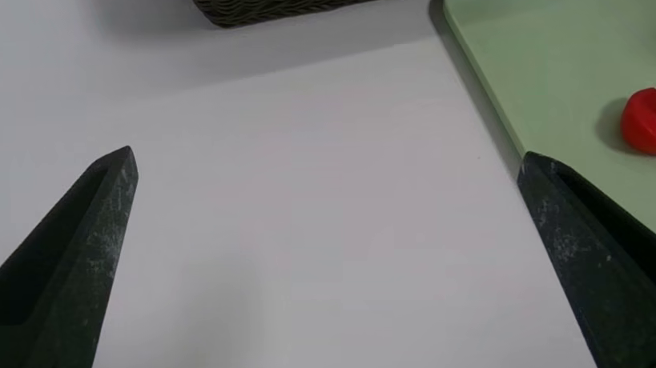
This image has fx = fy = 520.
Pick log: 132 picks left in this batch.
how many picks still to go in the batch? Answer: There are 132 picks left in the batch.
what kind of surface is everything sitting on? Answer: Things are on a smooth, plain white surface.
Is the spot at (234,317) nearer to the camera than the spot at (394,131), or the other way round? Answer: spot at (234,317)
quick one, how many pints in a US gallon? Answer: 8 pints
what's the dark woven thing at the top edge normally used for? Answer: It looks like a basket, normally used for holding or storing things.
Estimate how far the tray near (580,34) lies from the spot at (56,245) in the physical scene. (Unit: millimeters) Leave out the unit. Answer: 393
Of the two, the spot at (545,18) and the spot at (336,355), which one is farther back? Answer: spot at (545,18)
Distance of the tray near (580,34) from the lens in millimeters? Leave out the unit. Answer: 382
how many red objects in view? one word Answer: One
